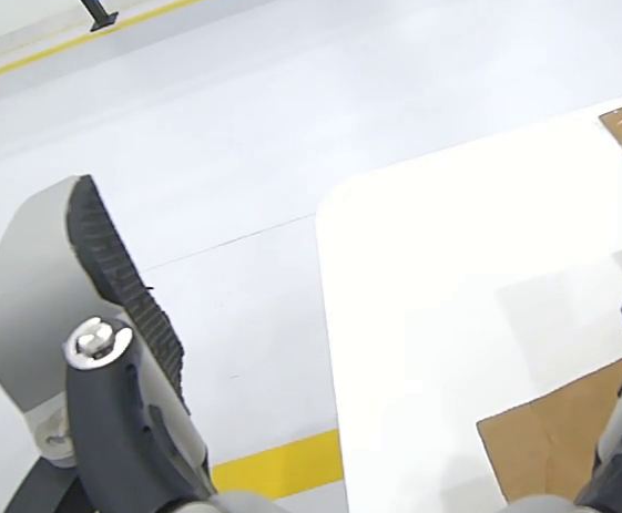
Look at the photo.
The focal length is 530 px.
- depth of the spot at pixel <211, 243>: 1.56 m
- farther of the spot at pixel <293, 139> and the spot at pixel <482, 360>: the spot at pixel <293, 139>
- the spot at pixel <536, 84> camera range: 1.50 m
